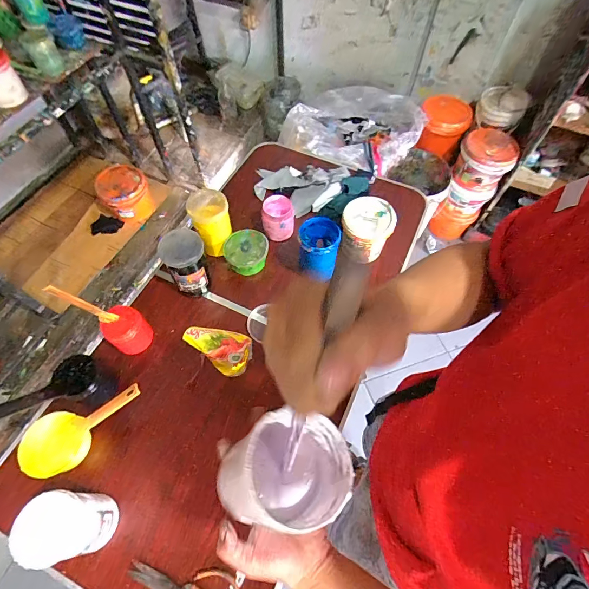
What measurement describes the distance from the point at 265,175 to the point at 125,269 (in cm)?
87.2

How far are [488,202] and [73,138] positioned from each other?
6.744 feet

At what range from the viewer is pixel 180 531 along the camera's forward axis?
2.148 feet

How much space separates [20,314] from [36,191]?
2.653 ft

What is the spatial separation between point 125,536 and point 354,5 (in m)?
2.009

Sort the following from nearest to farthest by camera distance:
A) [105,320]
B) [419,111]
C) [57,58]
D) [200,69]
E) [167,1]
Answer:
[105,320]
[57,58]
[419,111]
[167,1]
[200,69]

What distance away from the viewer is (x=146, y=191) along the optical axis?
1.588 meters

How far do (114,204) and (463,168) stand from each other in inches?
60.19

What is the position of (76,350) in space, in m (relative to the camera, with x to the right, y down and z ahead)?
(-0.916, 0.235, 1.462)

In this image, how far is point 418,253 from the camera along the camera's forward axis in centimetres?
175.0

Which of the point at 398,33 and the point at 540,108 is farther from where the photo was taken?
the point at 398,33

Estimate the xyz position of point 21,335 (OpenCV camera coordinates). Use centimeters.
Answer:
(-110.8, 16.6, 141.1)

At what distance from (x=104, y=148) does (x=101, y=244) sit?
588mm

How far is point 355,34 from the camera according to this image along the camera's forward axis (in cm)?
153.0

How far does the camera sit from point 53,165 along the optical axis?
1.825m

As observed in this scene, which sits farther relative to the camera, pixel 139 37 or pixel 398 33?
pixel 398 33

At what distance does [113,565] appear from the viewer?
0.608m

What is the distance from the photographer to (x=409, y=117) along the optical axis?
151.7 centimetres

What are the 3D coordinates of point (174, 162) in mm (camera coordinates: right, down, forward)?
(-637, -703, 1848)

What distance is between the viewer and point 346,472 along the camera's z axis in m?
0.307

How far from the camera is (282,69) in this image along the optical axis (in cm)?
200.0

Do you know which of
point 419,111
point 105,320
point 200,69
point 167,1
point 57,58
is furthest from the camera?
point 200,69

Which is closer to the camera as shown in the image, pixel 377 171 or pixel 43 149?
pixel 377 171
